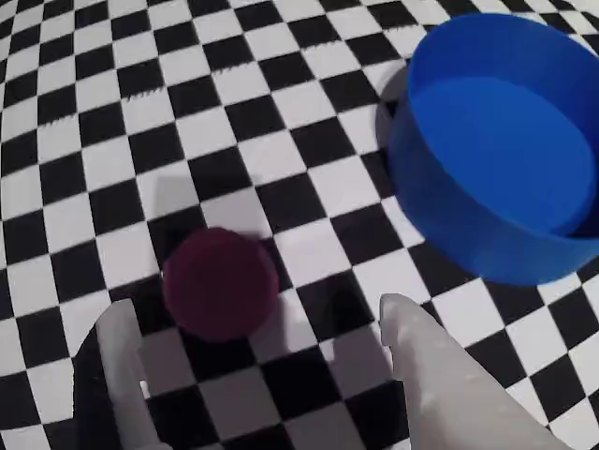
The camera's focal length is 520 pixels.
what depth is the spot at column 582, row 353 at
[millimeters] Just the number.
163

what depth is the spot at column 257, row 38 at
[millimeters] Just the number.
214

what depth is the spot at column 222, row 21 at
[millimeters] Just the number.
219

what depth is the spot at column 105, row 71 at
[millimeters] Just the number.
199

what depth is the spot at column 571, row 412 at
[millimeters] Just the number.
152

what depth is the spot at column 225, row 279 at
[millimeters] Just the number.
134

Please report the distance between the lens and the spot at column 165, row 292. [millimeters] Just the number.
138

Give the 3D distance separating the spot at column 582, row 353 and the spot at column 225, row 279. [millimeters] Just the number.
128

